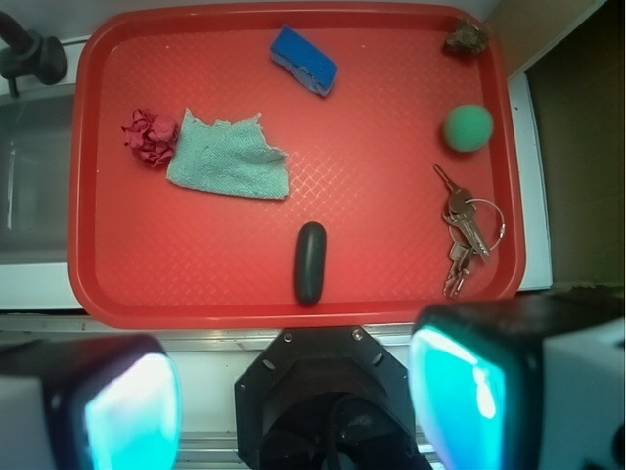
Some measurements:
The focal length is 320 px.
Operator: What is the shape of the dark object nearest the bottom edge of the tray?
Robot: Elongated with rounded ends
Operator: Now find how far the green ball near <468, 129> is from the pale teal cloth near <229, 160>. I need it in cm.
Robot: 22
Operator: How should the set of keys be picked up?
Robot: Grip the metal ring or the body of one key firmly, and lift slowly so that the loose keys do not snag.
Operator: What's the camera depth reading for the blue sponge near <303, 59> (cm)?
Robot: 31
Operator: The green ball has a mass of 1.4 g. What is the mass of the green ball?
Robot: 1.4 g
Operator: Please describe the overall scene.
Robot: A red tray holds several small items that are spread out with space between most of them. Among them are a blue sponge-like block, a torn piece of fabric, a ball and some keys. Parts of robotic equipment are visible along the bottom of the view.
